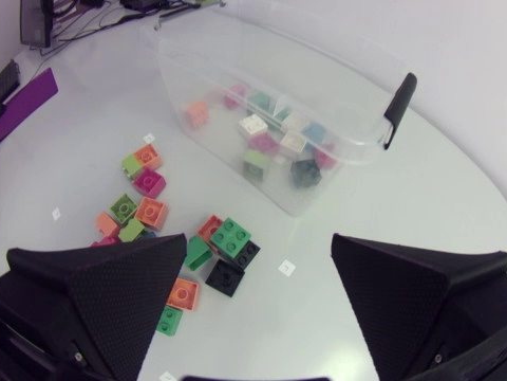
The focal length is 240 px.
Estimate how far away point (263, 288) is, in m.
0.251
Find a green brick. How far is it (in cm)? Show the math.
Pixel: (230, 237)
Edges: (219, 250), (239, 227)
Size in the image = sqrt((239 - 219)^2 + (250 - 227)^2) = 30 px
Actual size ≈ 3.2 cm
Distance from the camera = focal length * actual size / size in the image = 240 * 3.2 / 30 = 25.6 cm
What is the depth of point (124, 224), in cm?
25.8
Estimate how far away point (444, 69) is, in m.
0.357
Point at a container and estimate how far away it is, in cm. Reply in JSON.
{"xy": [277, 69], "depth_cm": 34.0}
